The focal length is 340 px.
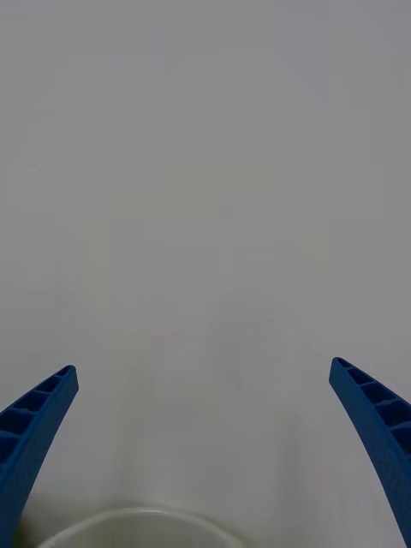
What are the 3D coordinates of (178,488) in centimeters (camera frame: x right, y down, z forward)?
(-1.8, 16.3, 25.7)

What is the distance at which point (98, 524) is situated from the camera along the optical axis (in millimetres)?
262

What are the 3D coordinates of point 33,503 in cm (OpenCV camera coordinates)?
(-14.0, 18.9, 27.8)

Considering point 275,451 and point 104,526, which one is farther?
point 104,526

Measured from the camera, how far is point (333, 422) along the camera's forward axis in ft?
0.74

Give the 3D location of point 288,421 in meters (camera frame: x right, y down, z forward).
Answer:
(0.060, 0.100, 0.229)

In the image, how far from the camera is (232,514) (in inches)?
10.00

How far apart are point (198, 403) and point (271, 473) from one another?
0.243ft

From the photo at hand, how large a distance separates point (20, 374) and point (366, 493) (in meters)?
0.27

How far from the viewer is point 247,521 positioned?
253 mm

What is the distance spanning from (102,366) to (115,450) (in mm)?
71

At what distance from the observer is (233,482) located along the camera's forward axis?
24.6 centimetres

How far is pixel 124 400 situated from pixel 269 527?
14.6cm

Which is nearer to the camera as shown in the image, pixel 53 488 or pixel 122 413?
pixel 122 413

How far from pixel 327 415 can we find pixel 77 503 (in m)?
0.21

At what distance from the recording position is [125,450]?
0.26 m

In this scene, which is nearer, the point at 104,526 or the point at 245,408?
the point at 245,408

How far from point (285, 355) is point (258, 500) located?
115 mm

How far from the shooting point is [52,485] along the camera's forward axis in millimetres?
275

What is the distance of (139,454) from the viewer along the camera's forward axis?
0.833 feet

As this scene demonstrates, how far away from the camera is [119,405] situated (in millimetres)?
246
